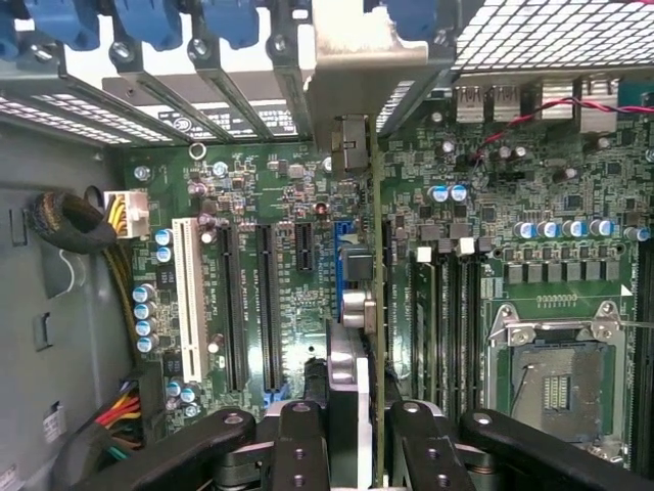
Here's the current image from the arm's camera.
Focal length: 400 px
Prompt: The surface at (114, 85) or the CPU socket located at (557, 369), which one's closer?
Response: The surface at (114, 85).

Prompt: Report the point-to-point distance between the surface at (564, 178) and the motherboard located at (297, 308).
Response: About 153 millimeters.

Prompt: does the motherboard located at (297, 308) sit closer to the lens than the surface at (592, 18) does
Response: No.

